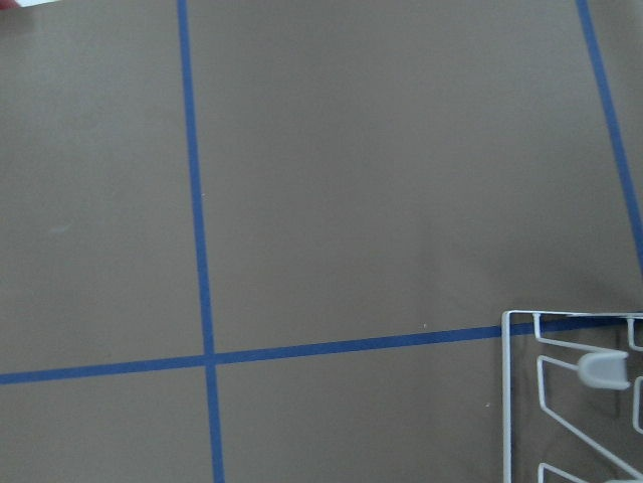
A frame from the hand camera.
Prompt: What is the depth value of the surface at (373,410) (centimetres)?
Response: Roughly 41.7 centimetres.

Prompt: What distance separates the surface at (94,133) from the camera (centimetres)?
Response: Somewhere near 47.7 centimetres.

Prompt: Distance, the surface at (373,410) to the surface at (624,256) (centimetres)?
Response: It's about 26.5 centimetres.

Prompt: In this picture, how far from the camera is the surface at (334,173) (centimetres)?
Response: The surface at (334,173) sits about 45.0 centimetres away.

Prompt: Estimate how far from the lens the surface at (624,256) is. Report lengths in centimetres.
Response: Somewhere near 41.8 centimetres.

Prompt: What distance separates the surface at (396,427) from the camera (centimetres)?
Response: That's 41.3 centimetres.

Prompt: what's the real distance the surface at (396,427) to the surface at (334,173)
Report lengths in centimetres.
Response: They're about 23.9 centimetres apart.

